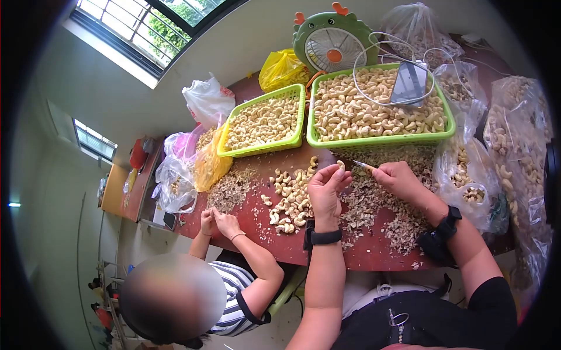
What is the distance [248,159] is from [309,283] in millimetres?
461

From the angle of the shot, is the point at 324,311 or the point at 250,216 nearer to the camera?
the point at 324,311

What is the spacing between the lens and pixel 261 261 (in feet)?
1.34

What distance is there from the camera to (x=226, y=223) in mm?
458

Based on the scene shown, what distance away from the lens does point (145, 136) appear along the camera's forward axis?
1555 mm

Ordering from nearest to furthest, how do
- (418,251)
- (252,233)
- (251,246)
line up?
(418,251) < (251,246) < (252,233)

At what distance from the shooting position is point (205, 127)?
0.83 meters

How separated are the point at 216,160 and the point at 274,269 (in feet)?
1.42

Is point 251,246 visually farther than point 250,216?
No

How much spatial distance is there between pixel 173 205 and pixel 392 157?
0.81 m

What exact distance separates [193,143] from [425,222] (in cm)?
103.6

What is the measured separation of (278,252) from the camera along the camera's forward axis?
44.0 cm

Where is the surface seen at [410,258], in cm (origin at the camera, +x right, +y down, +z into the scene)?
(25.9, 15.4, 28.0)

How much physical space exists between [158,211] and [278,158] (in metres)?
1.68

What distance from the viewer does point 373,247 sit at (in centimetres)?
33.2

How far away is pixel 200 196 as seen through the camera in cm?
71.7

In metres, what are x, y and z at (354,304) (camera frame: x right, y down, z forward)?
(0.174, 0.308, 0.355)

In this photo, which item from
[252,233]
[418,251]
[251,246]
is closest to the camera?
[418,251]

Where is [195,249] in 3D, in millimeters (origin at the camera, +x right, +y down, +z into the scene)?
(-327, 240, 560)

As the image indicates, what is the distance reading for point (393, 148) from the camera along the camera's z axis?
1.177ft

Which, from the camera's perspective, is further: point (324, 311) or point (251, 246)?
point (251, 246)

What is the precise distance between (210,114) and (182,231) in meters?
0.58

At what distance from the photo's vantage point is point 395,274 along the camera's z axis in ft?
1.16
